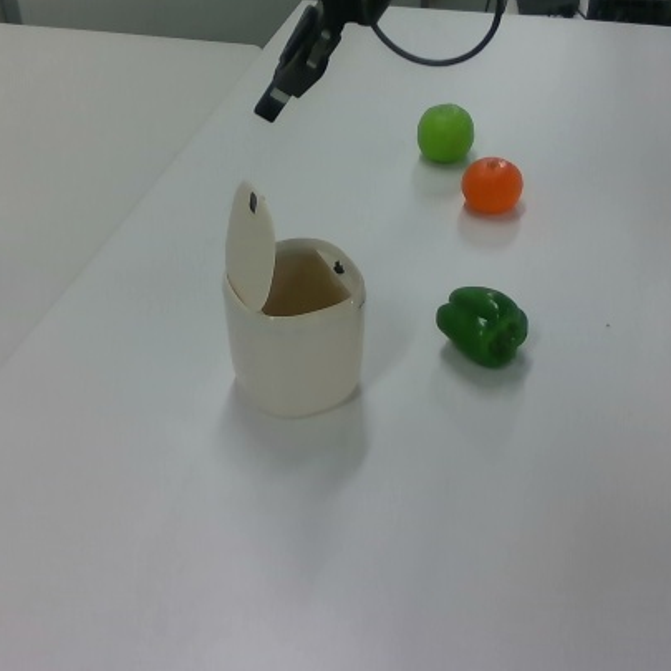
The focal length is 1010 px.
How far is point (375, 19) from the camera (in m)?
0.85
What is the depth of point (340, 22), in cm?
83.9
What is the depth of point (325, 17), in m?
0.84
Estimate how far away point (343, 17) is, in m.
0.84
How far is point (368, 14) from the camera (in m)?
0.84
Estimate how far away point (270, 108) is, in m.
0.92
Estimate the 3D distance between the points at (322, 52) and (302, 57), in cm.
2.8
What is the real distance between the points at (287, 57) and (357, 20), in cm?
7.4
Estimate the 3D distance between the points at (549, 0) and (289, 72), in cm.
22.3
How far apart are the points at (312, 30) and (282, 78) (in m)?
0.05
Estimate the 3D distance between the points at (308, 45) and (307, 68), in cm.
2.7
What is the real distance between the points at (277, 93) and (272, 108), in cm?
1.5
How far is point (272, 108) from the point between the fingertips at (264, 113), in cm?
2.1
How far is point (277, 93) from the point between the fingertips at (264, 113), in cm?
3.2
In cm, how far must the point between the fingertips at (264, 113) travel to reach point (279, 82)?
6.2
